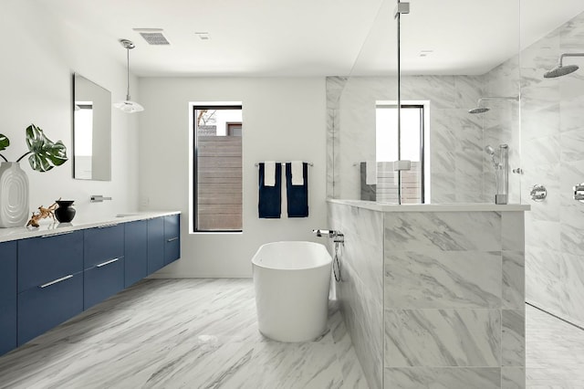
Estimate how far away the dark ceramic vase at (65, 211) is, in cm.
209.4
